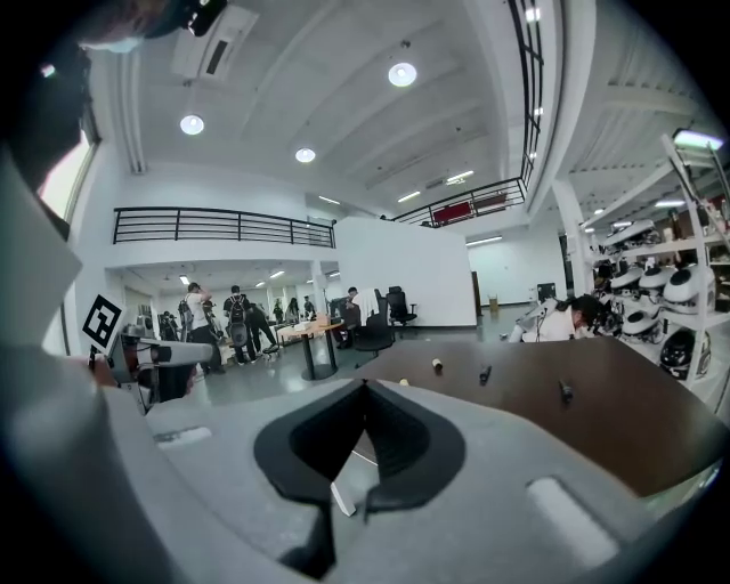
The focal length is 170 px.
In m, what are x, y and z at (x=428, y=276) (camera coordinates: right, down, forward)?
(1.415, -0.384, 3.782)

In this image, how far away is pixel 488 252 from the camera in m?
4.618

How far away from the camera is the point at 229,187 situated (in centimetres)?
340.5

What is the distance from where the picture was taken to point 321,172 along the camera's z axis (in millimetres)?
5405

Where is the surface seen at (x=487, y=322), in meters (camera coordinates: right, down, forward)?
(2.815, 0.671, 3.478)

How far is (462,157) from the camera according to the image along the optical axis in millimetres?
5087

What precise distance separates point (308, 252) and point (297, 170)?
2.957 m

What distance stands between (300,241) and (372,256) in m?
2.323

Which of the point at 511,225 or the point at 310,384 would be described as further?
the point at 511,225

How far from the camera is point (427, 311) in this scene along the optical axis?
12.653ft

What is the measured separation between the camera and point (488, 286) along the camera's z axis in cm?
471.5

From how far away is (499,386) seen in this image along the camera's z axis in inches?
16.65

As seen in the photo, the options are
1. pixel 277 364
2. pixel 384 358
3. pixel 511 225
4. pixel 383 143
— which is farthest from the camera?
pixel 383 143

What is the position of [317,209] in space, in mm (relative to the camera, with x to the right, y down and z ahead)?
(-2036, -3519, 6608)

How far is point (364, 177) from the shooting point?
20.472 ft

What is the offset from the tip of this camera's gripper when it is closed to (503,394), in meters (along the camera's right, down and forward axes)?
(0.409, 0.243, 0.273)

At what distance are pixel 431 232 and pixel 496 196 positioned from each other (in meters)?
2.463

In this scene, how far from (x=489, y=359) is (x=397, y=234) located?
154.85 inches

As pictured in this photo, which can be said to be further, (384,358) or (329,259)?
(329,259)

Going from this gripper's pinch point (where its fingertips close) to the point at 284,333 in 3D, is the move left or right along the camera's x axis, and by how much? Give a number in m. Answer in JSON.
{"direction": "left", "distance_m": 1.048}

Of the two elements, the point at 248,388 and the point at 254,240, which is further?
the point at 254,240

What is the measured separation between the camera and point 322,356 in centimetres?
314.9

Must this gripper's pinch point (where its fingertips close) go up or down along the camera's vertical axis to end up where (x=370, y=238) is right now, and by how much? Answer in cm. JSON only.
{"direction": "up", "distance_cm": 155.9}

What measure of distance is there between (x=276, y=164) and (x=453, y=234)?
5.452 meters

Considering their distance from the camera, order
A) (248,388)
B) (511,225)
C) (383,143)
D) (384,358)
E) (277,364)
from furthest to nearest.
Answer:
(383,143)
(511,225)
(277,364)
(248,388)
(384,358)

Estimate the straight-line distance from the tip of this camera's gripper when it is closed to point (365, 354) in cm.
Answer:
299.8

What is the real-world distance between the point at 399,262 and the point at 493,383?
3.884 metres
